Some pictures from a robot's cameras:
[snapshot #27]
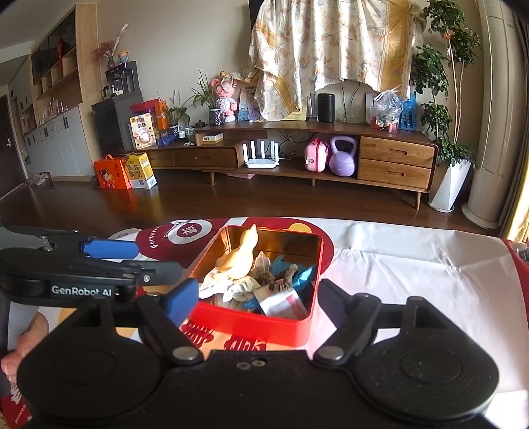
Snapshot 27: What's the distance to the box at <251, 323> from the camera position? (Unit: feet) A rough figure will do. Around 1 ft.
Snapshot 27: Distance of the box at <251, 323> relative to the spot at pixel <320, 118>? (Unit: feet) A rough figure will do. 5 ft or so.
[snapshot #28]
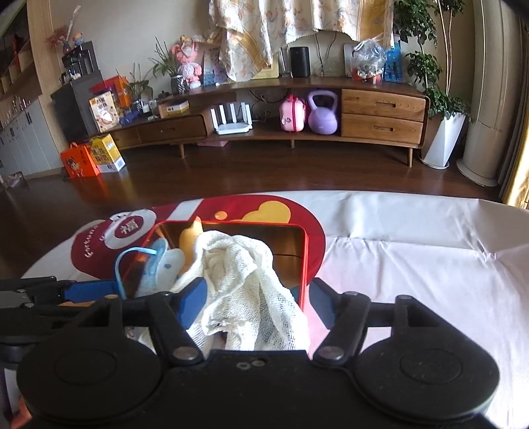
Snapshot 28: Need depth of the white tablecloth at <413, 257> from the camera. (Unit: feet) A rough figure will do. The camera is 1 ft from the white tablecloth at <413, 257>.
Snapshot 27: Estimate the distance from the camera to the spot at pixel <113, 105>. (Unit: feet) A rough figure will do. It's about 6 ft away.
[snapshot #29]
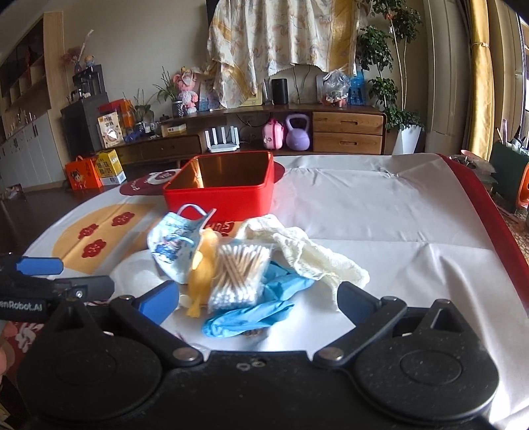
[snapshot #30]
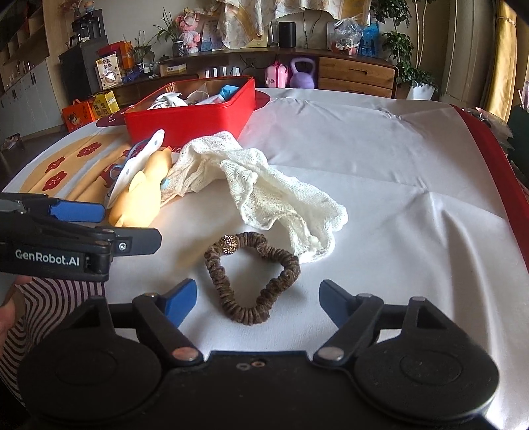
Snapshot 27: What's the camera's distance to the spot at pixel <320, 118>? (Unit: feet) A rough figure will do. Close to 5 ft.
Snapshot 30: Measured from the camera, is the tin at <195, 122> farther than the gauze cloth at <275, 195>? yes
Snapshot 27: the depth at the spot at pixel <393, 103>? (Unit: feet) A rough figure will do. I'd say 4 ft.
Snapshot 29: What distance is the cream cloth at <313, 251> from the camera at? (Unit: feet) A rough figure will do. Roughly 1 ft from the viewpoint.
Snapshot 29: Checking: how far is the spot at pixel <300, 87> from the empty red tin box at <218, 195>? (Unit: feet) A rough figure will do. roughly 6 ft
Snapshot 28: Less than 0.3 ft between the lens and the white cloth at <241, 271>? no
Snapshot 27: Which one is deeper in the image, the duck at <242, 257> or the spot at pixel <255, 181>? It's the spot at pixel <255, 181>.
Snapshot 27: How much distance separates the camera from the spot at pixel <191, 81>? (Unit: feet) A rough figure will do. Close to 6 ft.
